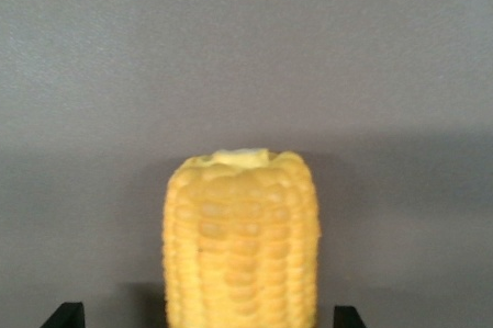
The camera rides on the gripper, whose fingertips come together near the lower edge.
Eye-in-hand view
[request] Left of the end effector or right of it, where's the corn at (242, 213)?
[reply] Right!
